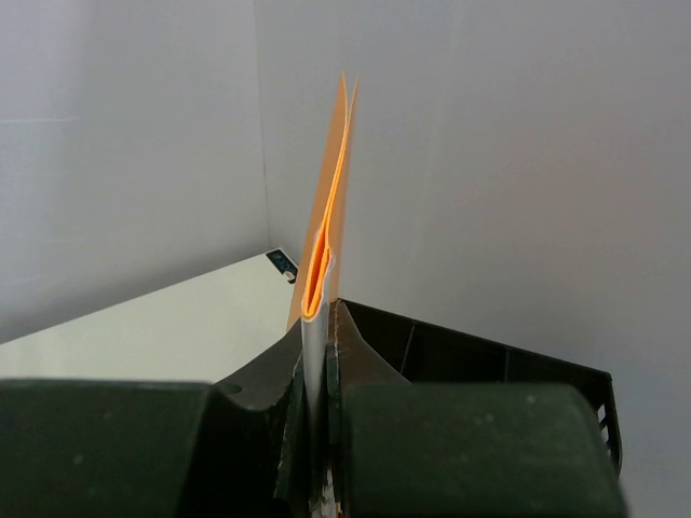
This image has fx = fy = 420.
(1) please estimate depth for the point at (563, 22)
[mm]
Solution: 317mm
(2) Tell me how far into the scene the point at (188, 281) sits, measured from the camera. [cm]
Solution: 80.5cm
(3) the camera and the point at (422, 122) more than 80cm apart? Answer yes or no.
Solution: no
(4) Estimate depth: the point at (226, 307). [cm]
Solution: 75.6cm
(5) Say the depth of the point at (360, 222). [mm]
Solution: 624mm
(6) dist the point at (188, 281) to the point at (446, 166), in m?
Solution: 0.555m
